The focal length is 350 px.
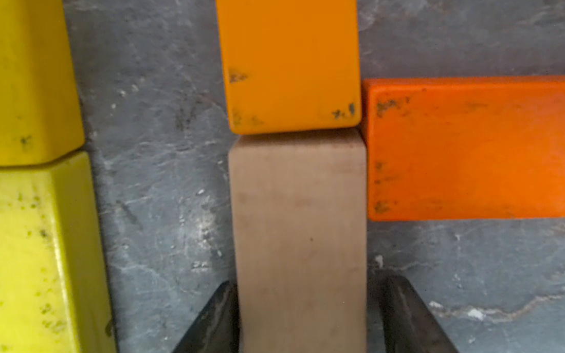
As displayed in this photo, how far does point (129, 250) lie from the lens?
0.331 feet

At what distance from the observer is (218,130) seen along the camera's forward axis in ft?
0.288

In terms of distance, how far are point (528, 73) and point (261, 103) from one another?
6.6cm

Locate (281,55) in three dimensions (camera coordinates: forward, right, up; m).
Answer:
(0.067, 0.000, 0.023)

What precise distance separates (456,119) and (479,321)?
0.203ft

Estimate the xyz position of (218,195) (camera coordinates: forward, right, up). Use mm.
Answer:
(94, -16, -4)

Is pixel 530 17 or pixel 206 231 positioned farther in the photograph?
pixel 206 231

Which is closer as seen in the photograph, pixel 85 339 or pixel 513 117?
pixel 513 117

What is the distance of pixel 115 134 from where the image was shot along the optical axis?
90 millimetres

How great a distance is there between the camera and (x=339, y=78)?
0.068 meters

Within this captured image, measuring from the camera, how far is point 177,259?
0.101 meters

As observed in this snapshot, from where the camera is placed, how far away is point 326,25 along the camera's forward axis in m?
0.064

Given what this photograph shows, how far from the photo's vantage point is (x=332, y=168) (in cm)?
7.3

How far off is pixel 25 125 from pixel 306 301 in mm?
70

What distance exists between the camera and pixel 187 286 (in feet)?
0.340

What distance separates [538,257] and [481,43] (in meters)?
0.058

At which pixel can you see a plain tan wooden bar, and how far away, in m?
[301, 243], 0.080 m

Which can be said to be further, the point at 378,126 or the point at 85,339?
the point at 85,339
